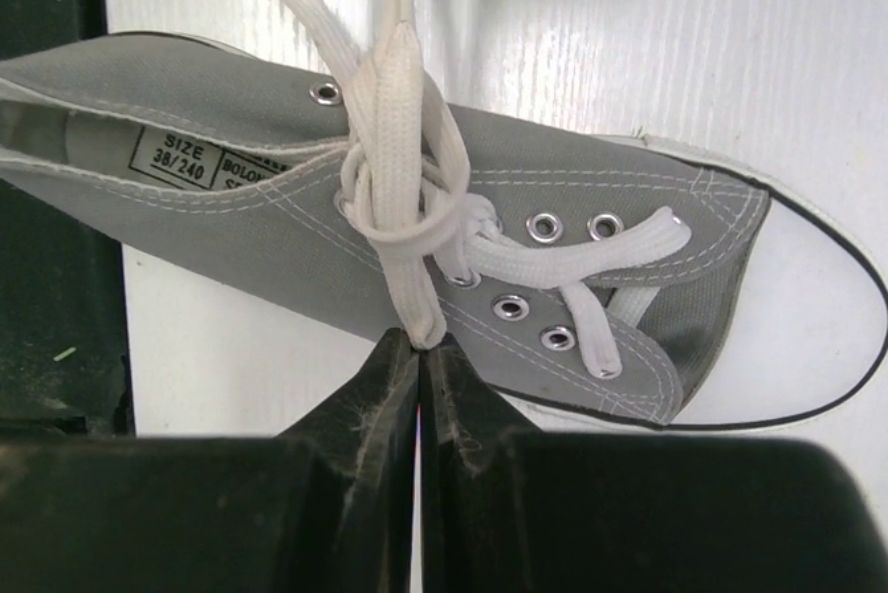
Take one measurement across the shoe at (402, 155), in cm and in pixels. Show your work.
Actual size ≈ 22.1 cm
Edges: (107, 37), (886, 348)
Size in pixels = √((886 − 107)² + (348 − 37)²) = 839 px
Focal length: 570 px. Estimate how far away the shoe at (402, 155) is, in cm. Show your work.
Depth = focal length × actual size / size in pixels = 570 × 22.1 / 839 = 15.0 cm
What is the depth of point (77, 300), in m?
0.201
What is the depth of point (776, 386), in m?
0.158
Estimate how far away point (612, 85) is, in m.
0.182
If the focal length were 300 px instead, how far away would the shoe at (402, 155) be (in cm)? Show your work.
Depth = focal length × actual size / size in pixels = 300 × 22.1 / 839 = 7.9 cm
